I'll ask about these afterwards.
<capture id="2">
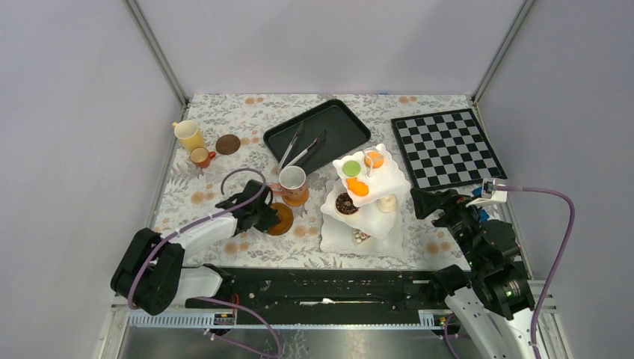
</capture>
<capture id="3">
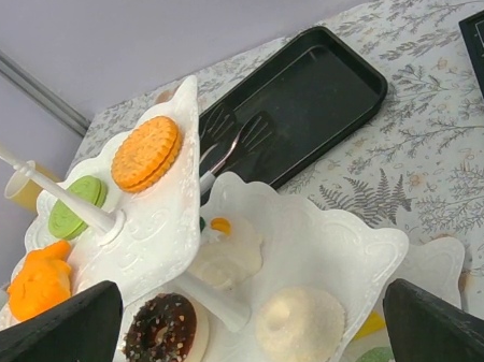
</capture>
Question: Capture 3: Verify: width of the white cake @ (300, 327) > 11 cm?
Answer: No.

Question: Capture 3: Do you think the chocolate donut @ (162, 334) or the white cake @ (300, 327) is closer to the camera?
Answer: The white cake.

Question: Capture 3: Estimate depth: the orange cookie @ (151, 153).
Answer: 25.3 cm.

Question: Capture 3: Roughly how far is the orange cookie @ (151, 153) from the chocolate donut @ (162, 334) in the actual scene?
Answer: 14.8 cm.

